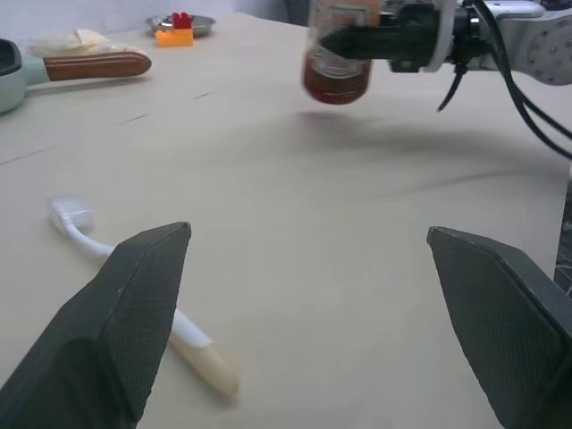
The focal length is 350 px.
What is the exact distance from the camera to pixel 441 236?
96mm

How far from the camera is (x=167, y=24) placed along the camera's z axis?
0.68 m

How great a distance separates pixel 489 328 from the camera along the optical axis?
0.237ft

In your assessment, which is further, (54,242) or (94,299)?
(54,242)

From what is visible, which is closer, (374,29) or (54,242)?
(54,242)

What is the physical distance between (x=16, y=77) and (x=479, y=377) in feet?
1.56

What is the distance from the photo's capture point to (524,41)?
0.30 m

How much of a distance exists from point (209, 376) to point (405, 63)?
304 millimetres

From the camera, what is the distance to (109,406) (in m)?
0.06

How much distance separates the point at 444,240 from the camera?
0.09m

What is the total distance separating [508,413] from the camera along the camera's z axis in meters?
0.07

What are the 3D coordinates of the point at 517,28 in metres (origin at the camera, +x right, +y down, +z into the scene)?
(0.196, -0.159, 0.294)

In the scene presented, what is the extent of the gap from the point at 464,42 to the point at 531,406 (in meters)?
0.33

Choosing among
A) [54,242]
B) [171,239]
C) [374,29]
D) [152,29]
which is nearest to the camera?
[171,239]

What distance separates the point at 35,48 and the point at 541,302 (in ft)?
1.86

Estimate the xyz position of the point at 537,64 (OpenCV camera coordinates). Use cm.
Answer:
(21.9, -13.2, 30.2)

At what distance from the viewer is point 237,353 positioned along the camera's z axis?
16.2 cm
